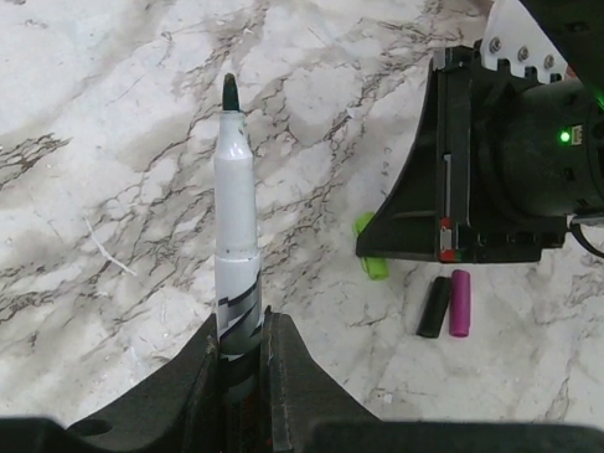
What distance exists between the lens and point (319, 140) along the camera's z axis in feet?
1.181

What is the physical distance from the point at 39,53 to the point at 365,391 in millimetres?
273

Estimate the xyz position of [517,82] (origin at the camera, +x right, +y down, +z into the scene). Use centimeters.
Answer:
(9.5, -6.3, 24.7)

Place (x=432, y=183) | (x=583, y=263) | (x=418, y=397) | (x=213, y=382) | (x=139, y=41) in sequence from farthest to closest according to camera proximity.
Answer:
(x=583, y=263)
(x=139, y=41)
(x=418, y=397)
(x=432, y=183)
(x=213, y=382)

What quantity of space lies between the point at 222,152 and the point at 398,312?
0.241 metres

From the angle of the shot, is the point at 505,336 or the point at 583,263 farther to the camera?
the point at 583,263

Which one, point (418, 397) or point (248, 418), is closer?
point (248, 418)

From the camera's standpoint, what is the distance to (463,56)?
235 millimetres

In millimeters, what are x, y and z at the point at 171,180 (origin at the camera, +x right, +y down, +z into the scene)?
(-76, -26, 311)

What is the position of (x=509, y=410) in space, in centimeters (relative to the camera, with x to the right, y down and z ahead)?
(12.5, 11.2, 32.6)

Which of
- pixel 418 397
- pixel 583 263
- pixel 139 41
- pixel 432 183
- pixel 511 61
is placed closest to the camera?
pixel 511 61

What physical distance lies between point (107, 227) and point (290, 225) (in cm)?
10.6

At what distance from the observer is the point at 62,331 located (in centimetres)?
25.6

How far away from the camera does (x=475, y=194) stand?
0.772 ft

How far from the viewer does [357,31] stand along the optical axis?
415 mm

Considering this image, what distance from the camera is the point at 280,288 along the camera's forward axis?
1.006 feet

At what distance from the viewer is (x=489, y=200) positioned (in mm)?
241

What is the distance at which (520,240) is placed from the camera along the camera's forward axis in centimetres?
25.7

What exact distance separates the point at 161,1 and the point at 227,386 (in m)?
0.318

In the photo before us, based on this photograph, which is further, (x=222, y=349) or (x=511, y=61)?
(x=511, y=61)

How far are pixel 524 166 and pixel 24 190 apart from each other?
9.56 inches

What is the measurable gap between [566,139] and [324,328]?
15.9cm

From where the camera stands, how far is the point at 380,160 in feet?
1.216
